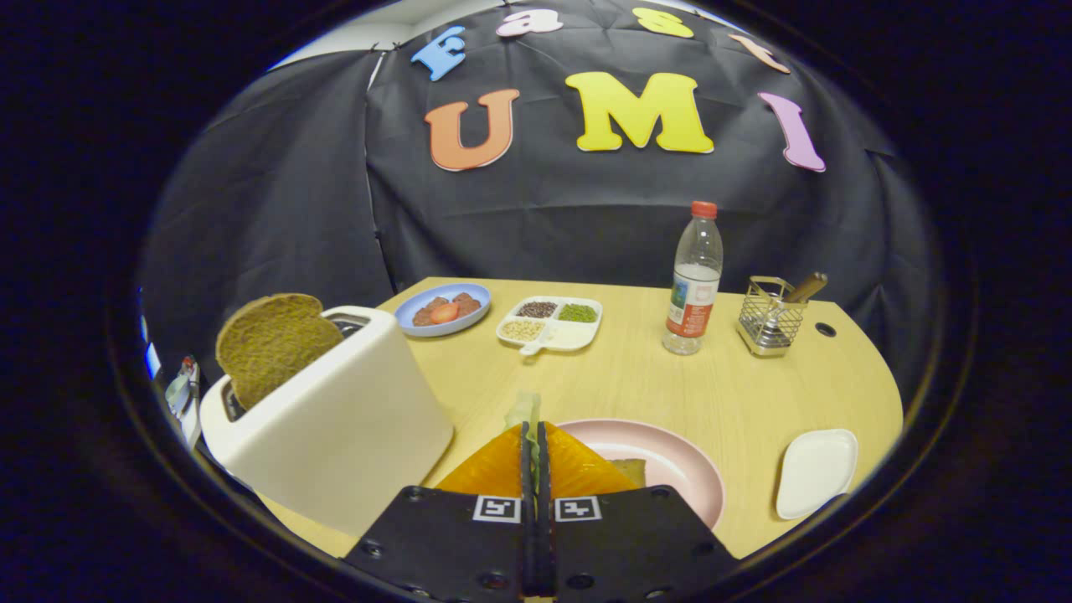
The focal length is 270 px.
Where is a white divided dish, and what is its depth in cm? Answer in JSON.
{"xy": [567, 336], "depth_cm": 40.3}
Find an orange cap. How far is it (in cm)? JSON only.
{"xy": [705, 208], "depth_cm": 25.4}
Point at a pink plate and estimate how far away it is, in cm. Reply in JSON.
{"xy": [620, 438], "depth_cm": 21.5}
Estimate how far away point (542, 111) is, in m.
0.541
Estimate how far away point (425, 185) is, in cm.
71.0
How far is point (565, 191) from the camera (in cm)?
63.6
